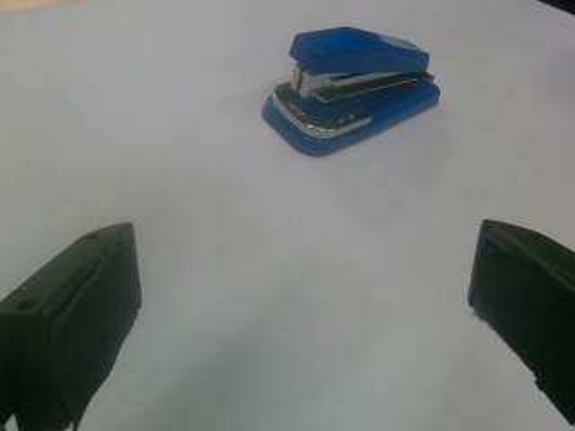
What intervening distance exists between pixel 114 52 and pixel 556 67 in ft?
1.293

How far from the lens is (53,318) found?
59 mm

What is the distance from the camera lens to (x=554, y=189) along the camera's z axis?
0.254m

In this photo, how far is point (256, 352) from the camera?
0.500ft

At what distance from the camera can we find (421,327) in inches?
6.79

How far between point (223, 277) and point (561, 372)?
4.98 inches

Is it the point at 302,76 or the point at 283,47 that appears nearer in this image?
the point at 302,76

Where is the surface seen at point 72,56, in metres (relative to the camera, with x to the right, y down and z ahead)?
(-0.151, -0.112, 0.265)

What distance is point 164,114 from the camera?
240mm

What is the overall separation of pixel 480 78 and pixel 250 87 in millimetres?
204

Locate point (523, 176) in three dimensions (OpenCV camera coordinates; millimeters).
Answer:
(151, -25, 258)

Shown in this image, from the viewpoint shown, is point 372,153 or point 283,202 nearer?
point 283,202

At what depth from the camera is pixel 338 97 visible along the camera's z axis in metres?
0.237

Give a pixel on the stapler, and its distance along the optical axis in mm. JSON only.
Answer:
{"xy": [353, 87], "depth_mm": 243}

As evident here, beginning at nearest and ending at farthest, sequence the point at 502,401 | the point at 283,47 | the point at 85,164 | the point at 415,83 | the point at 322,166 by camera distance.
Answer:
1. the point at 502,401
2. the point at 85,164
3. the point at 322,166
4. the point at 415,83
5. the point at 283,47

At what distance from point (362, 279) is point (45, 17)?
311 millimetres

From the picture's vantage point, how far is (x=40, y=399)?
5.9 centimetres

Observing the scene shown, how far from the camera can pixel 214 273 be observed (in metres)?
0.172
